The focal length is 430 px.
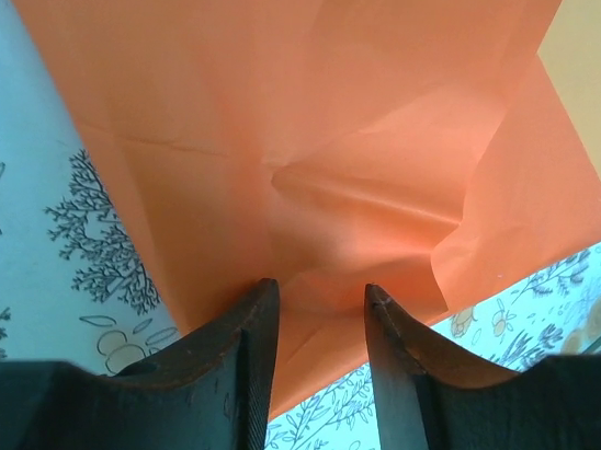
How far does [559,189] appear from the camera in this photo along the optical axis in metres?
0.239

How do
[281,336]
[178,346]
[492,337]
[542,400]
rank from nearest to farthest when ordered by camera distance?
[542,400] < [178,346] < [281,336] < [492,337]

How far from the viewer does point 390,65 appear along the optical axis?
0.157 m

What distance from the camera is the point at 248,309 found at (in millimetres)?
113

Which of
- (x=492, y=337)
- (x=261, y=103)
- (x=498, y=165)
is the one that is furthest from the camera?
(x=492, y=337)

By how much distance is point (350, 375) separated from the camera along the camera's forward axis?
182mm

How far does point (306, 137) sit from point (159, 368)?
9.1 centimetres

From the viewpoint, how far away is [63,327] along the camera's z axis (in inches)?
4.66

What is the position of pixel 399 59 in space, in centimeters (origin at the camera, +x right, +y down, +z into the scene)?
(3.7, -6.1, 15.8)

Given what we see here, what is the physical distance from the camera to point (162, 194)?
123 mm

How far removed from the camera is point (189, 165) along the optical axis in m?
0.124

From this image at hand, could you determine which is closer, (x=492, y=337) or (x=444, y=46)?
(x=444, y=46)

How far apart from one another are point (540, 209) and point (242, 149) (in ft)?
0.589

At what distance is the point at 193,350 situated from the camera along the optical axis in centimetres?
8.6

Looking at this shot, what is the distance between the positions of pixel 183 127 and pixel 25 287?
59 millimetres

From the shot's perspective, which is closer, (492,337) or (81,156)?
(81,156)

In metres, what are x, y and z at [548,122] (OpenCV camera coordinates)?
(0.132, -0.055, 0.224)

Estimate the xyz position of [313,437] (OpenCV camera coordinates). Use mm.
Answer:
(5, 90, 178)

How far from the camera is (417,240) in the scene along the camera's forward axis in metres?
0.179

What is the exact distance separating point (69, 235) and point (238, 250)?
0.159 feet

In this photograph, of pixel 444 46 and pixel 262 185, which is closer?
pixel 262 185

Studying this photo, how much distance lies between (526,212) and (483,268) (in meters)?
0.042

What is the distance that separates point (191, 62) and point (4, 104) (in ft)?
0.150
